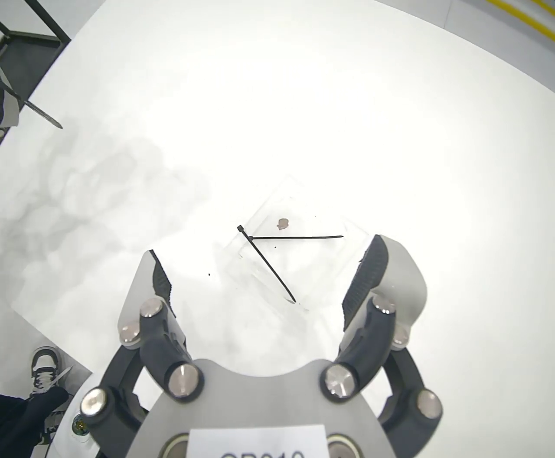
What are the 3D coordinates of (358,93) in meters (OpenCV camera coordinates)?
(0.112, -0.174, 0.259)

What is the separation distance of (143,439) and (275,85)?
323 millimetres

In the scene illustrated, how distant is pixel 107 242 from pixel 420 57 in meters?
0.469

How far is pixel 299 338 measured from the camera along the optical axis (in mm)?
213

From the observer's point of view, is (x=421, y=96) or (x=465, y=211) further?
(x=421, y=96)

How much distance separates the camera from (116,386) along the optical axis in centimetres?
6.8

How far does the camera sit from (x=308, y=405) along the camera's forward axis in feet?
0.175

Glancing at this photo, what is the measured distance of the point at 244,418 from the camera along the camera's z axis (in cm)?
5.0

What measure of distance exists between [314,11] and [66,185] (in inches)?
16.41

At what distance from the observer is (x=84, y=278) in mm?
231

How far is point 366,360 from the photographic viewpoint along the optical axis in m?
0.066

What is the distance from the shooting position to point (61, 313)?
22.5 centimetres

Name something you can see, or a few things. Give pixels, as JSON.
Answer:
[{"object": "clear sheet", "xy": [303, 204]}, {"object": "loose tie", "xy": [268, 265]}]

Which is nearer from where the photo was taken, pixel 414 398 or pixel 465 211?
pixel 414 398

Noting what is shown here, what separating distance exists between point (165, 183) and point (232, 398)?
0.801 ft

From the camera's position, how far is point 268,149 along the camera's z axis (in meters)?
0.249

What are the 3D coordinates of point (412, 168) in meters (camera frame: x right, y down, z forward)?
(0.167, -0.072, 0.240)
